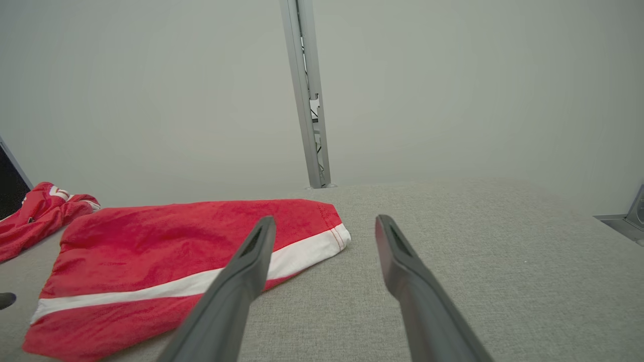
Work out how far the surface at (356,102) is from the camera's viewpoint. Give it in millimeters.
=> 639 mm from the camera.
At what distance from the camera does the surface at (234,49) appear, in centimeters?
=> Estimated at 59.6 cm.
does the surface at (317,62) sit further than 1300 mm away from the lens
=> No.
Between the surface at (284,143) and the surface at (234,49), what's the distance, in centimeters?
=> That's roughly 25.9 cm.
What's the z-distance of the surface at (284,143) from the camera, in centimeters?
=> The camera is 69.1 cm from the surface at (284,143).
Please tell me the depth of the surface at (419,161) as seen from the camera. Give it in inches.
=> Approximately 27.2 in.
